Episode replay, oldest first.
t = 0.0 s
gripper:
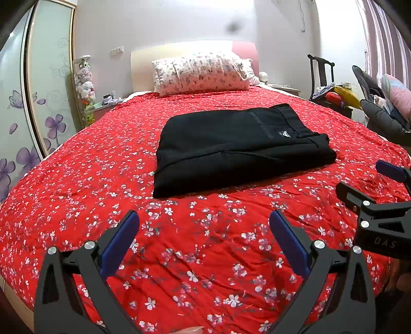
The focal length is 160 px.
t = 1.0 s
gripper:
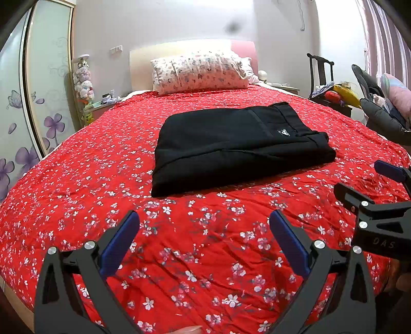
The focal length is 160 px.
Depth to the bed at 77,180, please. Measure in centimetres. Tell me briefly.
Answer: Estimated at 23.5 centimeters.
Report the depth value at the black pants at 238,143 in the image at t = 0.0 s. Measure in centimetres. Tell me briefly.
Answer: Roughly 21.2 centimeters.
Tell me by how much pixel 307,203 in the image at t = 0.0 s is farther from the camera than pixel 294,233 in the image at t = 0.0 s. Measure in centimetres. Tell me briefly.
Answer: 6.9 centimeters farther.
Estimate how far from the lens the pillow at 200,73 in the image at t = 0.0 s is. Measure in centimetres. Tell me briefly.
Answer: Looks like 99.8 centimeters.
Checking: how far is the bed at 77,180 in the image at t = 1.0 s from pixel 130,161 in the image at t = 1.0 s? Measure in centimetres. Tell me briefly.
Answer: It's about 12.2 centimeters.
